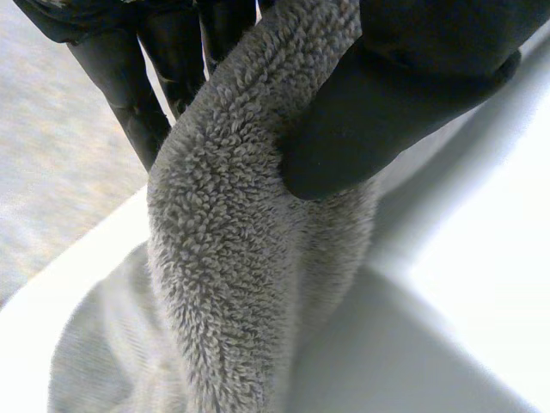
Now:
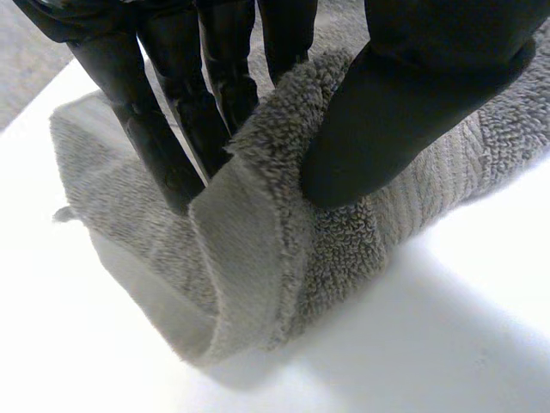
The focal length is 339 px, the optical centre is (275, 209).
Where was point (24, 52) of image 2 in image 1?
[122, 188]
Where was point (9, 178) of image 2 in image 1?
[74, 300]
